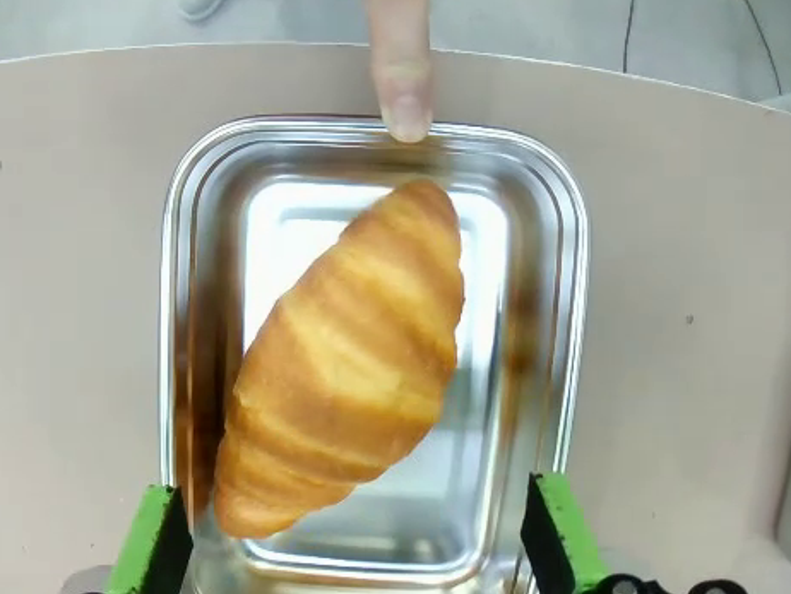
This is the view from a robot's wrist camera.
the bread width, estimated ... 6.4 cm
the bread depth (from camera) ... 19.0 cm
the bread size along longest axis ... 12.6 cm
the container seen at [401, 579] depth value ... 24.3 cm
